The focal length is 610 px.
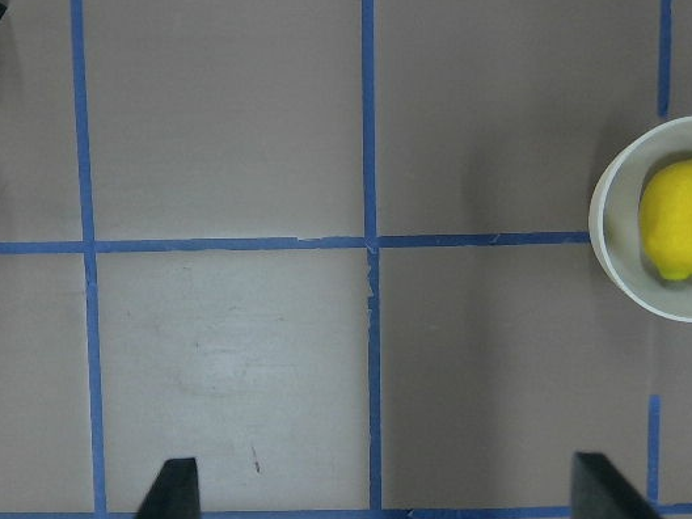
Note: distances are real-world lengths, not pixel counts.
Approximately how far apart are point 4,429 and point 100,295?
0.15m

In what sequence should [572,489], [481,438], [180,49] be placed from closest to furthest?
[572,489] < [180,49] < [481,438]

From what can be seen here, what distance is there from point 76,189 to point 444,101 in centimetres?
31.8

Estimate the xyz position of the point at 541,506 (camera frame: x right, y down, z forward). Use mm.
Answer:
(171, 216, 538)

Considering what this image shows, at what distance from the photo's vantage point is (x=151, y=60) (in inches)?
19.59

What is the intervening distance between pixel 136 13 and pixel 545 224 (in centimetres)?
38.4

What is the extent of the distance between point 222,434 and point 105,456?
0.10m

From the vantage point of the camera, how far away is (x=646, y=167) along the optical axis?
51.1 cm

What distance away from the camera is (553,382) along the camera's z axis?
527 mm

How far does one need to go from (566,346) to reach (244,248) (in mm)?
288

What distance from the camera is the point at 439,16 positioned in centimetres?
49.6

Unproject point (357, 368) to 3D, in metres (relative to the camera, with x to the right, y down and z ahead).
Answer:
(0.009, 0.094, 0.524)

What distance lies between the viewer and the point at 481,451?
53.2 cm

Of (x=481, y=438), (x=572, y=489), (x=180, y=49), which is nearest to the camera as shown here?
(x=572, y=489)

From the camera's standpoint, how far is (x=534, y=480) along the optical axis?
1.756 feet

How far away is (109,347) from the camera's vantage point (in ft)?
1.71

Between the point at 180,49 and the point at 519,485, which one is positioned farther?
the point at 519,485

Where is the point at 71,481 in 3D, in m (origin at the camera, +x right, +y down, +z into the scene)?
(-0.241, 0.195, 0.532)

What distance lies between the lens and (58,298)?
0.52 metres

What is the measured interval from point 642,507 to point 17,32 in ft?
1.82

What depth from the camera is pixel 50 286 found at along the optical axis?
1.692 feet
